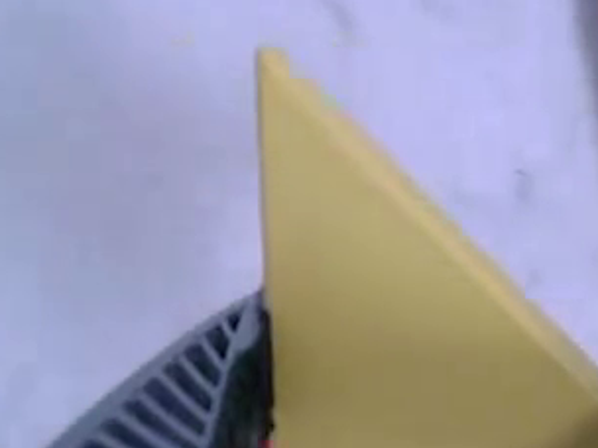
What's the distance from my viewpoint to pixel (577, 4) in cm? 18.2cm
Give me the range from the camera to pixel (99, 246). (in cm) 20.7cm
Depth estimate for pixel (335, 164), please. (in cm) 10.8cm
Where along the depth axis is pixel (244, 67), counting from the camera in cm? 19.1cm
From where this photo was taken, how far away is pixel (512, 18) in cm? 18.4cm
